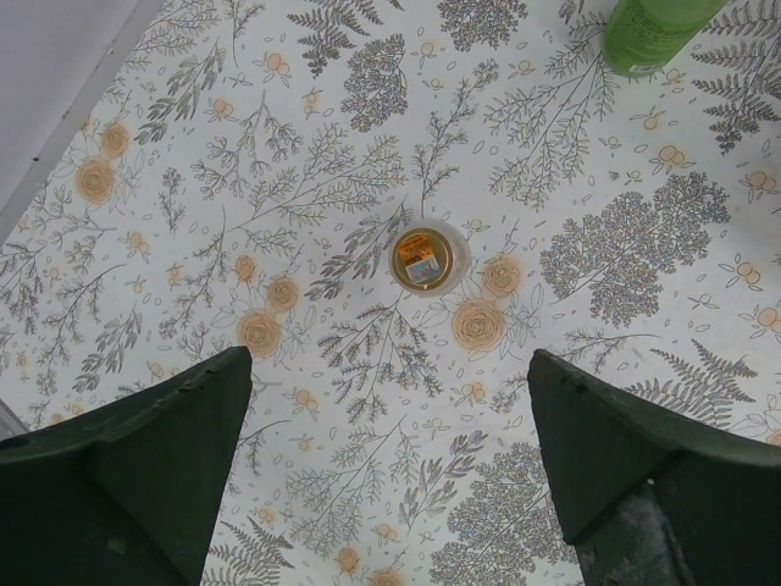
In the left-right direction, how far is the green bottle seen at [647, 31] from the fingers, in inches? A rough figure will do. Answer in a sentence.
The left/right gap between the gripper fingers and the green bottle seen at [647, 31] measures 6 in to the right.
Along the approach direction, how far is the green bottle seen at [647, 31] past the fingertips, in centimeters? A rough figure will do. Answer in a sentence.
Measured along the approach axis, the fingertips are short of the green bottle seen at [647, 31] by 20 cm.
